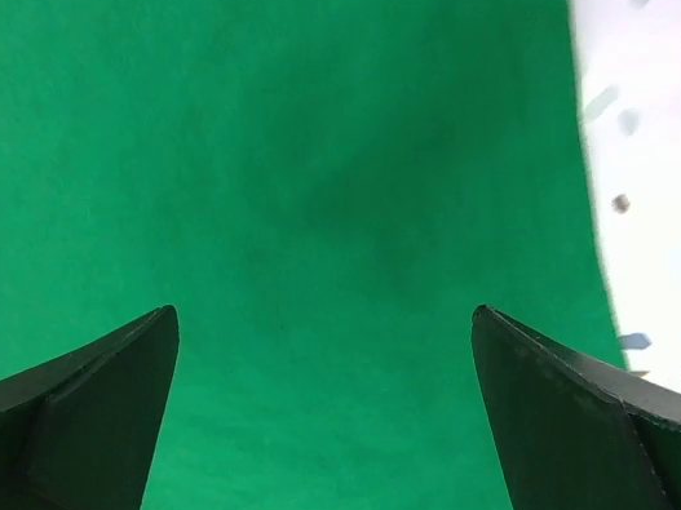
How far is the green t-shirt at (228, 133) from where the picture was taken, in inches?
7.6in.

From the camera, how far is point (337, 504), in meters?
0.270m.

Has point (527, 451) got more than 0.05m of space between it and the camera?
Yes.

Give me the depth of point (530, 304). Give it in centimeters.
20.9cm.

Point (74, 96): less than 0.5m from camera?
Yes.

